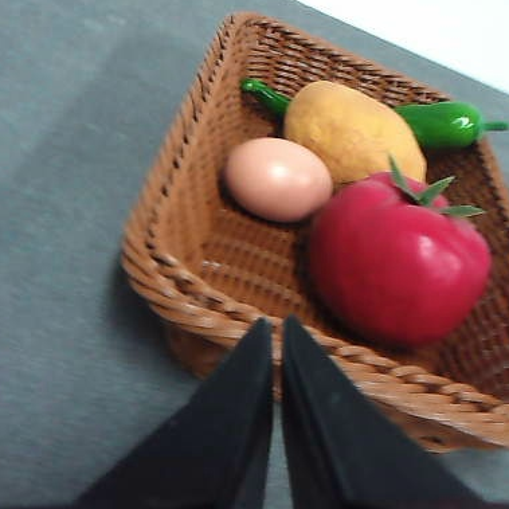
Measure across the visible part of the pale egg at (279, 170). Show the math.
Real size ≈ 4.2 cm
Edge pixels: (264, 219), (289, 143)
Apparent size = sqrt((289 - 264)^2 + (219 - 143)^2) = 80 px
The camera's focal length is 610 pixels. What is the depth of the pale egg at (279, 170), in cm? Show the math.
Distance = focal length * real size / apparent size = 610 * 4.2 / 80 = 32.0 cm
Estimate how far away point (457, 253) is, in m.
0.253
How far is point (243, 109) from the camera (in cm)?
40.8
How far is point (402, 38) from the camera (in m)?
0.734
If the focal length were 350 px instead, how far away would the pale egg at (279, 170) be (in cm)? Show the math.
Distance = focal length * real size / apparent size = 350 * 4.2 / 80 = 18.4 cm
